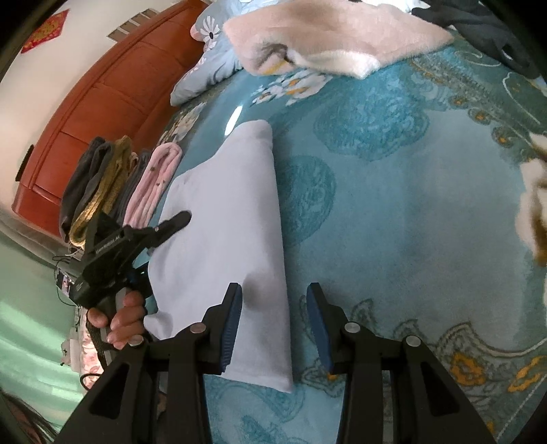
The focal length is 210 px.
Q: pixel (277, 345) further than 27 centimetres from cam
A: No.
Q: Tell me the distance from the viewpoint to pixel (151, 197).
A: Around 40 centimetres.
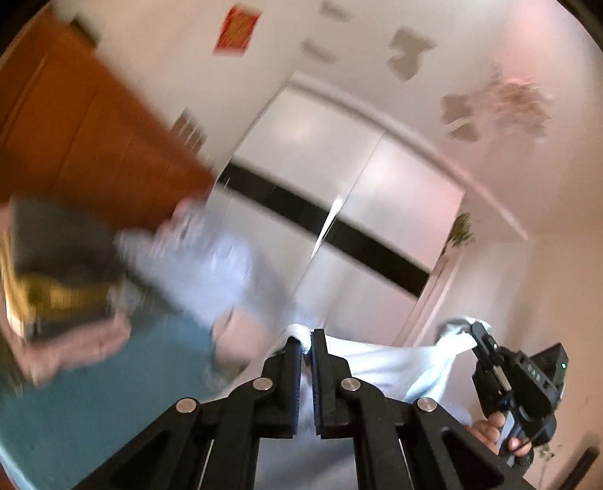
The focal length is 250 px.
Q: pixel (483, 312) further than 300 centimetres from cam
A: No.
Q: Tell me the distance from the viewpoint to pixel (366, 273).
A: Around 203 centimetres.
